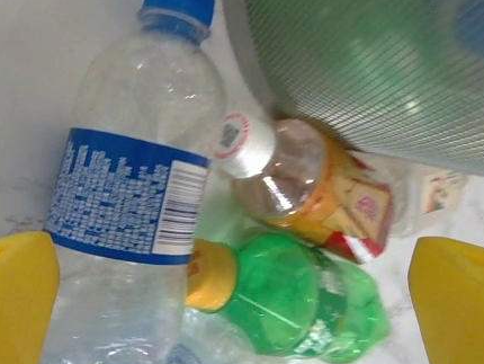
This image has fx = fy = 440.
Q: Which is the farther of the blue-label bottle at (136, 189) and the white-capped bottle at (303, 187) from the gripper's fingertips?
A: The white-capped bottle
Q: Imagine sliding the green bottle at (303, 296) to where the blue-label bottle at (136, 189) is: how far left/right, up/down and forward/back does it go, by the camera's axes? A rough figure will do.
A: Left 7 centimeters, then up 6 centimeters, then back 7 centimeters
